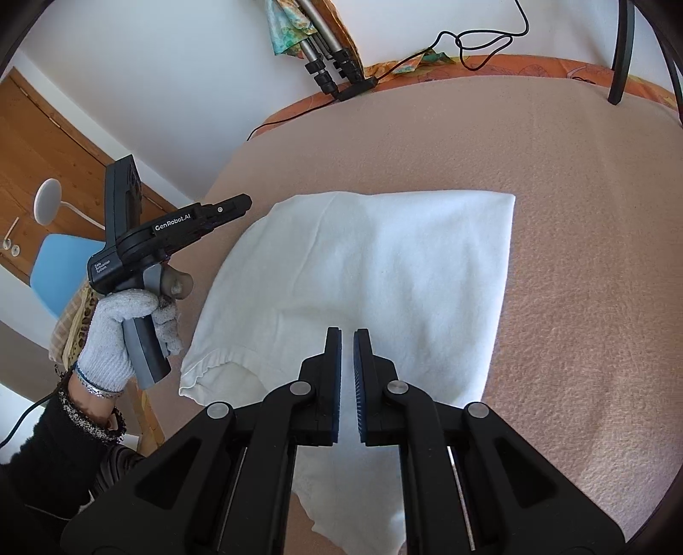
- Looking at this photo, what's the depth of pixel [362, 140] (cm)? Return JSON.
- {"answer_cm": 26.1}
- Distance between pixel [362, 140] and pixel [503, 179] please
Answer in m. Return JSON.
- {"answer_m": 0.160}
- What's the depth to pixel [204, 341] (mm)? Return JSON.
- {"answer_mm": 215}
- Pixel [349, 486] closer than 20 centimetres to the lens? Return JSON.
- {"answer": true}
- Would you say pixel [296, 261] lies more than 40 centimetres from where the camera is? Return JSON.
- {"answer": false}
